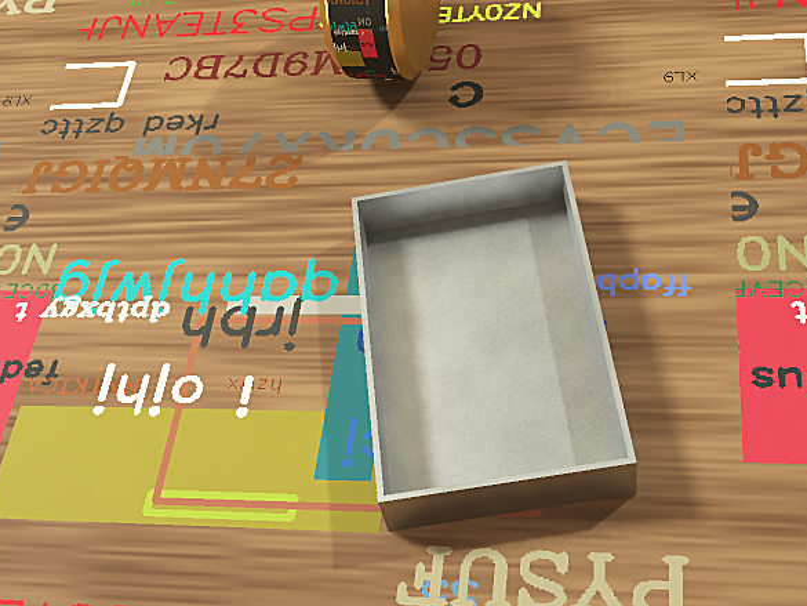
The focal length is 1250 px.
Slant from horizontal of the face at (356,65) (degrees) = 72
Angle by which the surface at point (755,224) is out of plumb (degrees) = 90
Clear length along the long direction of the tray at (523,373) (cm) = 13.7
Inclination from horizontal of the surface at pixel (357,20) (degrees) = 73
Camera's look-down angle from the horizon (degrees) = 52
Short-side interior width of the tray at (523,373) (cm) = 8.4
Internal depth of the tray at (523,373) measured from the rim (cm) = 2.0
